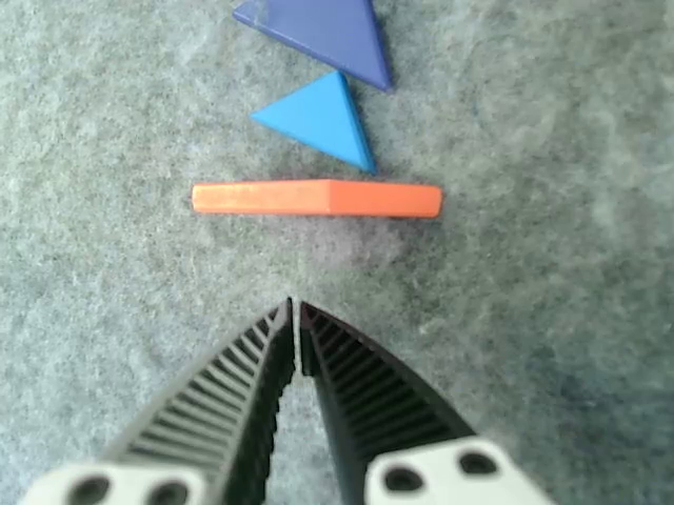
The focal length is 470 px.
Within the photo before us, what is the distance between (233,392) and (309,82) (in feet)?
0.41

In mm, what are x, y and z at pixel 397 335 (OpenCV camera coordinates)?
(21, 26, 162)

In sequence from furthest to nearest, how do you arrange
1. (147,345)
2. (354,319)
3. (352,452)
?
(147,345)
(354,319)
(352,452)

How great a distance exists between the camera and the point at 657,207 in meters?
0.14

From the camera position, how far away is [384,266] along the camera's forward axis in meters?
0.16

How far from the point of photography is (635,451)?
13.7 cm

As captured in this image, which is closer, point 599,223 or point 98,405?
point 599,223

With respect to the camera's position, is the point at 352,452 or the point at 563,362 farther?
the point at 563,362

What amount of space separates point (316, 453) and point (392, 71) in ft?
0.46

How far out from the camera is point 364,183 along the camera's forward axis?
0.14 meters

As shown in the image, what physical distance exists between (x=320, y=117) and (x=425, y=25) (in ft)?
0.15

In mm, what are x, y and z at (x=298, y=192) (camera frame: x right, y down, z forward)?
(-11, -19, 140)

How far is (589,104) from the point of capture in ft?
0.47

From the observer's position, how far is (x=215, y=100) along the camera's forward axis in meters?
0.19

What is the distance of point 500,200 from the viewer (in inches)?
5.97

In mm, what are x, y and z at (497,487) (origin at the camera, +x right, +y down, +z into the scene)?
(24, 34, 71)

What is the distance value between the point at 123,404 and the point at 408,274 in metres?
0.14

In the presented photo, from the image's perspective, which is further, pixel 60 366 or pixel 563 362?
pixel 60 366

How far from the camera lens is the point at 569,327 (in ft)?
0.47

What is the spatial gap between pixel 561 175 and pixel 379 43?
0.07 metres

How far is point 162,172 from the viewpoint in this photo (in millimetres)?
198

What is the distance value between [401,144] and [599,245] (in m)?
0.07

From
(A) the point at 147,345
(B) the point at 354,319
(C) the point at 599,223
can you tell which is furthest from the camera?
(A) the point at 147,345
